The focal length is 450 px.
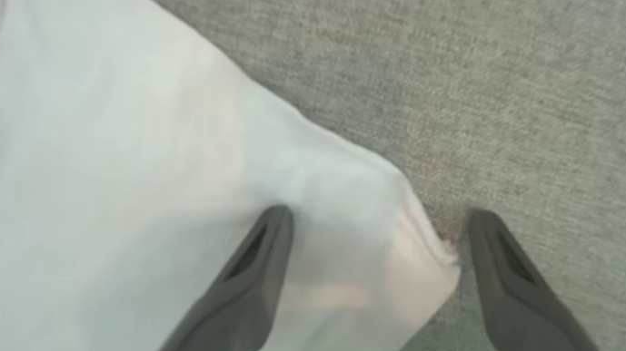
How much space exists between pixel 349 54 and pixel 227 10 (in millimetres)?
28

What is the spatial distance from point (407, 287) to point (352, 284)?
0.043 feet

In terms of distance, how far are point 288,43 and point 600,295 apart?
9.5 centimetres

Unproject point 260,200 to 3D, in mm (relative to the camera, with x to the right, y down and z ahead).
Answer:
(-12, 6, 103)

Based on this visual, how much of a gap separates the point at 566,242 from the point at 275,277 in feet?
0.222

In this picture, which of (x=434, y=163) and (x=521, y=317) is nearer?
(x=521, y=317)

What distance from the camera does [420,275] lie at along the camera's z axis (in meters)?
0.102

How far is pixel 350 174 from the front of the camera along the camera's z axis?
10.0 cm

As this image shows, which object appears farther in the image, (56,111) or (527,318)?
(56,111)

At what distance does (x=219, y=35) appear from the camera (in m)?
0.101

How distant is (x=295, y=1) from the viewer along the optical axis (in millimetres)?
99

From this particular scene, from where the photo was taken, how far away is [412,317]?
10.3cm

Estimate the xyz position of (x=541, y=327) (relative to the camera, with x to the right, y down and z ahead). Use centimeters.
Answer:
(3.9, 2.6, 7.2)

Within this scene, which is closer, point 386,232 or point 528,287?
point 528,287

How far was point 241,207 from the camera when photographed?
10.4 cm

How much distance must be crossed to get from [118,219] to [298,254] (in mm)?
42

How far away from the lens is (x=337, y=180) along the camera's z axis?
101 millimetres

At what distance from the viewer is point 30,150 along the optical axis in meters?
0.106

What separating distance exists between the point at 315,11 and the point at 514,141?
53 mm

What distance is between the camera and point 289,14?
9.9cm

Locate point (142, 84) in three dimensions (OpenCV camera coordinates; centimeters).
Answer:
(-3.7, -2.0, 10.2)
